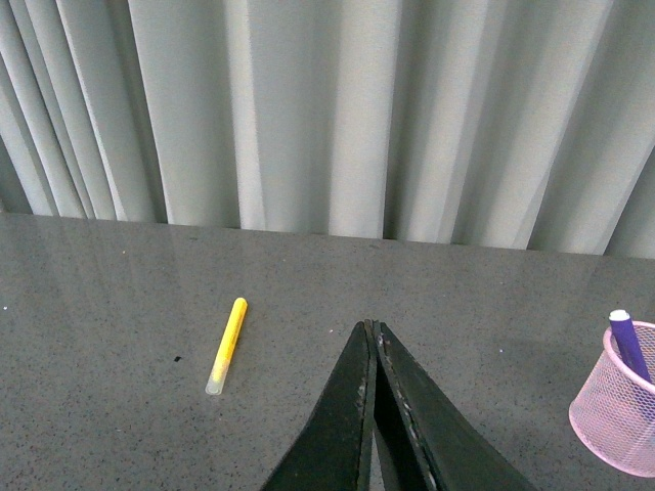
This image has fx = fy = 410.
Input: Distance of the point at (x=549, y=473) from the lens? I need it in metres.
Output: 0.336 meters
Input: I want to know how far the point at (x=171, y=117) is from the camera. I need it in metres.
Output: 0.565 meters
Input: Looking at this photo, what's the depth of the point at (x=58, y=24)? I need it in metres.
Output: 0.498 meters
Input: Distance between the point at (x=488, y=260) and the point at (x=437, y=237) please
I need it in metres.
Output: 0.085 meters
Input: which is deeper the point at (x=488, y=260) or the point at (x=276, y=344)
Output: The point at (x=488, y=260)
